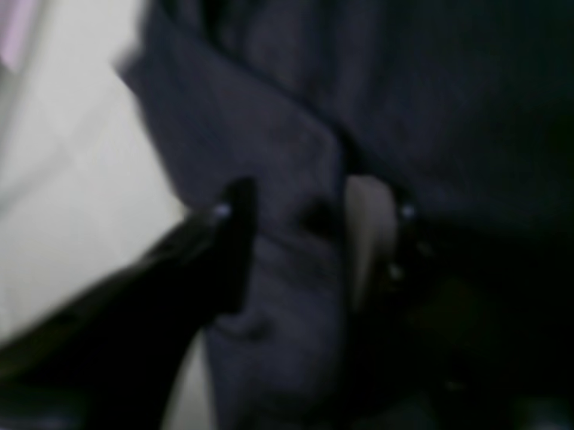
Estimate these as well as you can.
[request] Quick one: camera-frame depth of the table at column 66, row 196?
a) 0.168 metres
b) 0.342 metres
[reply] b) 0.342 metres
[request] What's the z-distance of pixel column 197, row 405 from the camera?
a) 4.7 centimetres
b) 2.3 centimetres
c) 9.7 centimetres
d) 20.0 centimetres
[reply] d) 20.0 centimetres
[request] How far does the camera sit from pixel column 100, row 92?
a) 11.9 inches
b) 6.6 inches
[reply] a) 11.9 inches
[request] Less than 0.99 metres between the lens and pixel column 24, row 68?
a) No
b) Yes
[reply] b) Yes
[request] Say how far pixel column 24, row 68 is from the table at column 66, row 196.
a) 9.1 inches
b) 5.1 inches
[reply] a) 9.1 inches
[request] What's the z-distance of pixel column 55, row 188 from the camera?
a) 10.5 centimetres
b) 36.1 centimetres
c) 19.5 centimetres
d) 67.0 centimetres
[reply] b) 36.1 centimetres
